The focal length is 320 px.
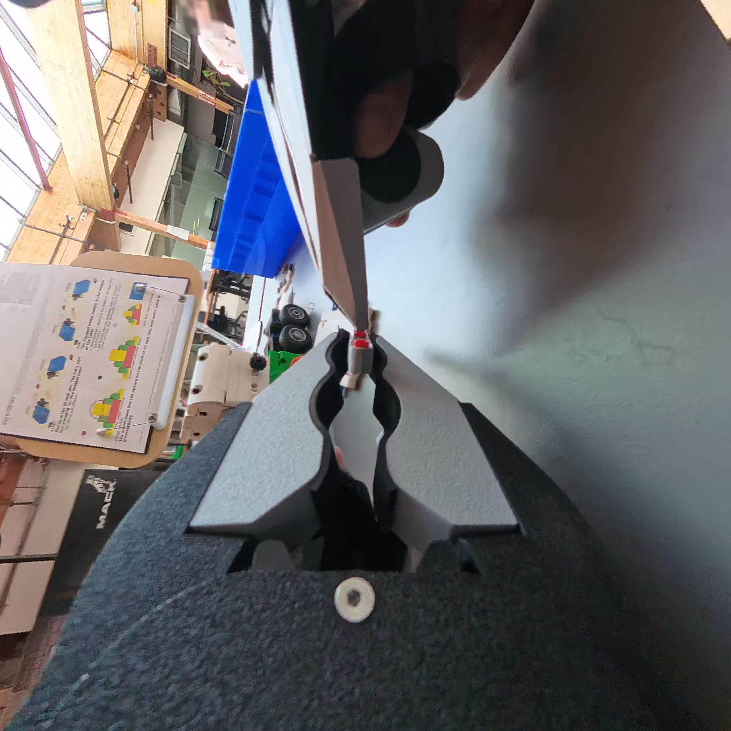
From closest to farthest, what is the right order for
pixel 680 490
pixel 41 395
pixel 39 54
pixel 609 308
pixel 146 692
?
pixel 146 692, pixel 680 490, pixel 609 308, pixel 41 395, pixel 39 54

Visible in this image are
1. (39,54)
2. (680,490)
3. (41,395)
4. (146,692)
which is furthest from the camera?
(39,54)

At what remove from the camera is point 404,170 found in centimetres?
12.6

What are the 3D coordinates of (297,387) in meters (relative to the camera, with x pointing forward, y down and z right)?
(0.102, 0.007, -0.022)

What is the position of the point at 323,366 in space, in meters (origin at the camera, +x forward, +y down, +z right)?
(0.111, 0.000, -0.015)

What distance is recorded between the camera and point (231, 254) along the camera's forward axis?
1.663 ft

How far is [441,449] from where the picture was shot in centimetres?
8.1

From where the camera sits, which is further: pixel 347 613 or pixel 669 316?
pixel 669 316

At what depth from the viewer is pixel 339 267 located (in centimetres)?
12.5

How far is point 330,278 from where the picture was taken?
0.131 meters

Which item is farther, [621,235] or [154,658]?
[621,235]

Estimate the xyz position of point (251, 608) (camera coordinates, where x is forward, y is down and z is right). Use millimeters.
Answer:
(47, 36, -17)

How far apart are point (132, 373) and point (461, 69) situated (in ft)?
1.849

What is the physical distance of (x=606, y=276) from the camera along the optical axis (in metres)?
0.099

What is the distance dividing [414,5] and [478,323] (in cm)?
10.3

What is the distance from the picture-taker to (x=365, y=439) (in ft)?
0.653

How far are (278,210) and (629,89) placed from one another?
0.404 metres

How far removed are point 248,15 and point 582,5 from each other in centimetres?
12.3

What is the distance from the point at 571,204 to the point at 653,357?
0.060 meters

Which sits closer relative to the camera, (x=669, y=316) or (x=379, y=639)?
(x=379, y=639)

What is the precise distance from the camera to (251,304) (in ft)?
2.576

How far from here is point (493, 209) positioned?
14.5cm

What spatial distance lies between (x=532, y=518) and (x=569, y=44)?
17.1 cm
